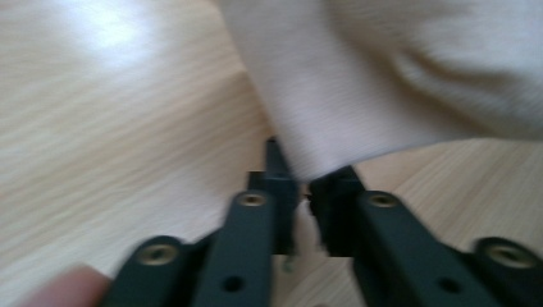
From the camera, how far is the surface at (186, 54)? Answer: 16 centimeters
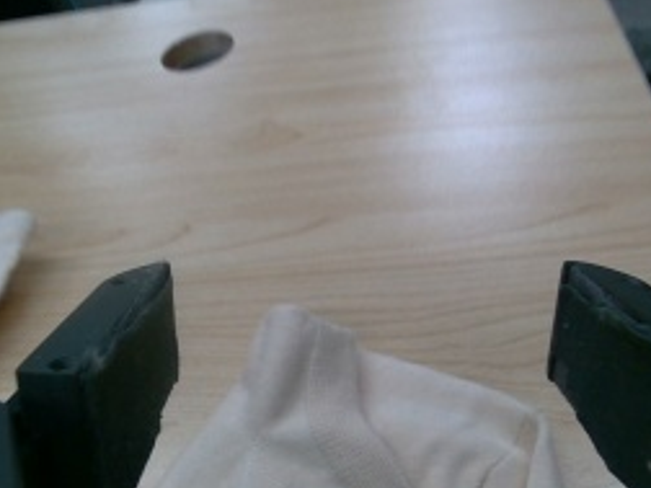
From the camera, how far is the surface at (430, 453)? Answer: 17 centimeters
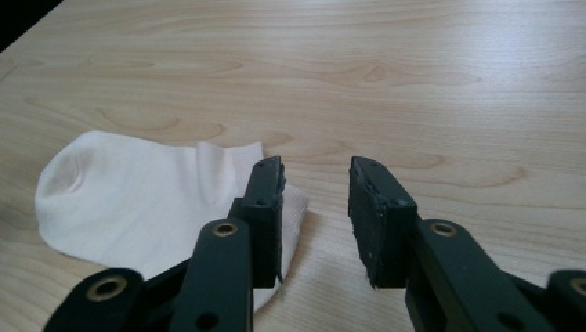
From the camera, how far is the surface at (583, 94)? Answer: 15 centimeters
